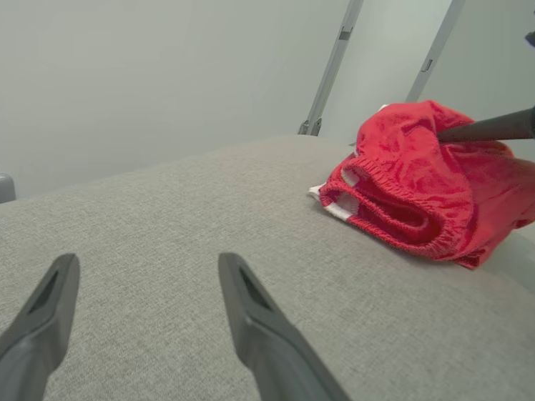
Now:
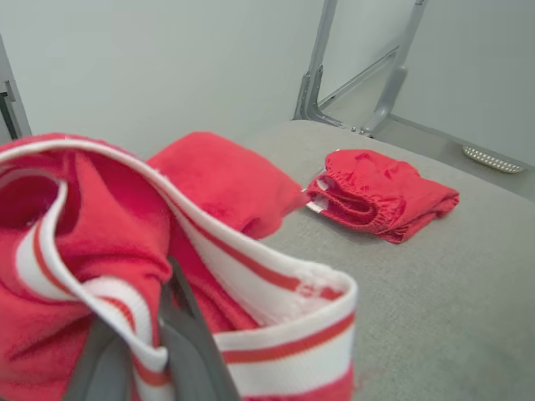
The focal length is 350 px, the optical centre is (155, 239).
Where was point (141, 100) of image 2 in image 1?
[129, 82]
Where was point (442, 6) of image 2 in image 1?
[446, 75]
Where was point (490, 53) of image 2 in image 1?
hidden
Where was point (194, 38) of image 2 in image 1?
[200, 34]
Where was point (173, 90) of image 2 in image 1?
[167, 85]
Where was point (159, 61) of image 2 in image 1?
[158, 45]
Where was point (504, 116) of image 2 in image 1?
hidden
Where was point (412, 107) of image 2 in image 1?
hidden
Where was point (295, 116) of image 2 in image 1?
hidden
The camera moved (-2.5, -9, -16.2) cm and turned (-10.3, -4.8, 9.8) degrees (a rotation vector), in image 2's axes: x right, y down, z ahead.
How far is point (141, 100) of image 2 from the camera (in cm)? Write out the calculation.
In image 1: (129, 82)
Lens distortion: small
Without the rotation = (129, 82) rotated by (10.3, 4.8, -9.8) degrees = (122, 6)
Shift in y = 6 - 100 = -94 px
Pixels from centre = 6 - 239 = -233 px
Depth = (focal length × move down - pixels from centre × move ahead) / shift = (350 × (-9) - (-233) × (-16.2)) / (-94) = (-3150 - 3774.6) / (-94) = -6924.6 / (-94) = 73.7 cm
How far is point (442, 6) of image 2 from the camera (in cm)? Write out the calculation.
In image 1: (446, 75)
Lens distortion: too large to triangulate
Depth ≈ 90.0 cm
